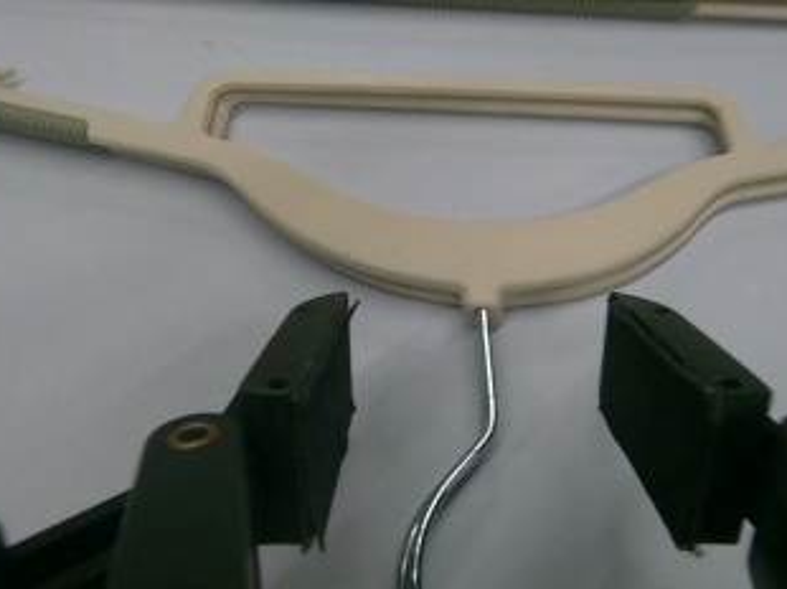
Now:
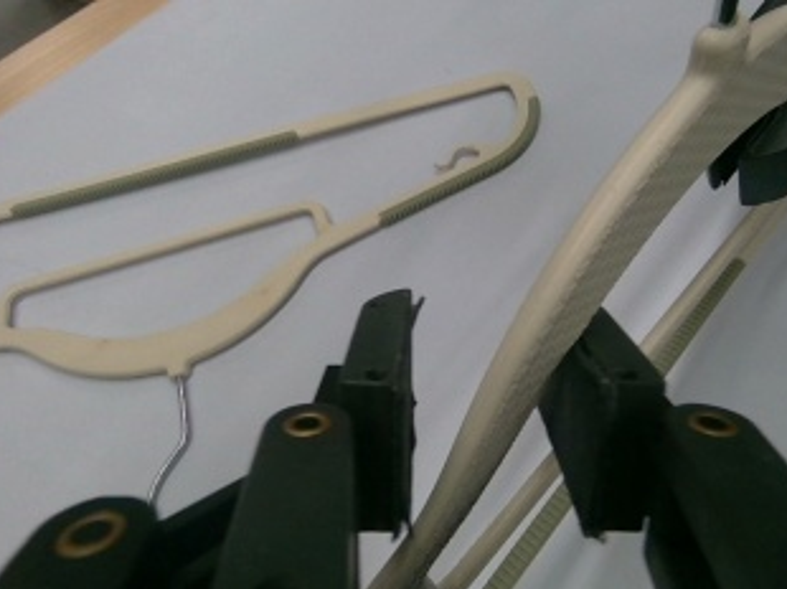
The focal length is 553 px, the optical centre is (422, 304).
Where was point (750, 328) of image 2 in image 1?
out of view
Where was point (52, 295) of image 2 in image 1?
[282, 110]
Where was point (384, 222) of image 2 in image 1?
out of view
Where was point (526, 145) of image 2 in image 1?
out of view
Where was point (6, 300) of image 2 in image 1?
[210, 94]
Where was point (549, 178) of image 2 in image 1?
out of view
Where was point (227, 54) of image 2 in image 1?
out of view
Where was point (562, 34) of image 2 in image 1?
out of view
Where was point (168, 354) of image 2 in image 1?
[470, 265]
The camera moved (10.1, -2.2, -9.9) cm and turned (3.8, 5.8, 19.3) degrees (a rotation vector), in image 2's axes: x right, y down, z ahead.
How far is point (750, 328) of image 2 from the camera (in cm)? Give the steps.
Same point in image 1: out of view, so can't triangulate
Depth ≈ 22.3 cm
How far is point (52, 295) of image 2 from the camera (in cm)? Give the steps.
Same point in image 1: (282, 110)
Lens distortion: small
With the camera's turn undone = (282, 110) rotated by (-3.8, -5.8, -19.3) degrees = (173, 211)
Disparity in x = 173 − 52 = 121 px
Pixels from centre = 173 − 422 = -249 px
Depth = (focal length × move right − pixels from centre × move ahead) / disparity = (553 × 10.1 − (-249) × (-9.9)) / 121 = (5585.3 − 2465.1) / 121 = 3120.2 / 121 = 25.8 cm
